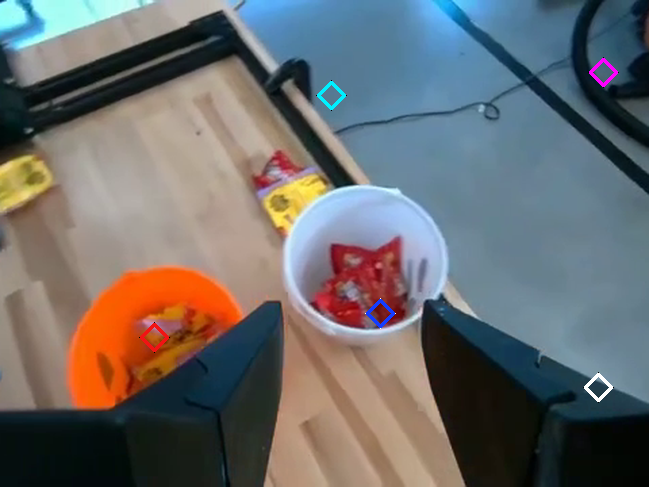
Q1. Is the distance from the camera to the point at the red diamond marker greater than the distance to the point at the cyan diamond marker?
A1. no

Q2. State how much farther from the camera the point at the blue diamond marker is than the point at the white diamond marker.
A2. 15.3 inches behind.

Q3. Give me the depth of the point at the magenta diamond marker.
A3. About 72.8 inches from the camera.

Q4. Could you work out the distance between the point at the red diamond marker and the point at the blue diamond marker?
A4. approx 8.8 inches

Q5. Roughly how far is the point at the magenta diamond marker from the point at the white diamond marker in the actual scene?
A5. Roughly 88.3 inches in a straight line.

